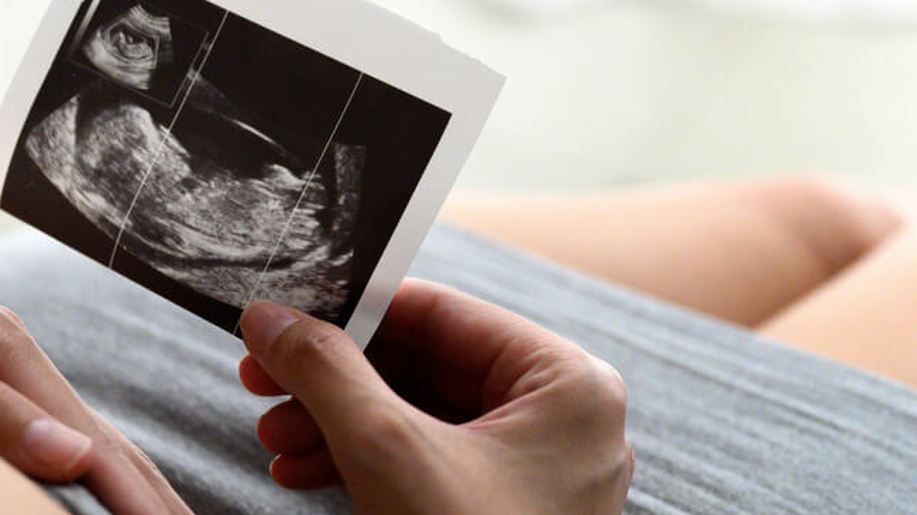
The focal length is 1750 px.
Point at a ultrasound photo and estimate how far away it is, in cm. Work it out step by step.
Location: (216, 154)
Opposite edges: (38, 95), (402, 213)
Size in the image = √((402 - 38)² + (213 - 95)²) = 383 px
Real size ≈ 8.6 cm
Distance = focal length · real size / size in the image = 1750 · 8.6 / 383 = 39.3 cm
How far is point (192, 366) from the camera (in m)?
0.457
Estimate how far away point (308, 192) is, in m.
0.389
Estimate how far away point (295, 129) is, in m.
0.387
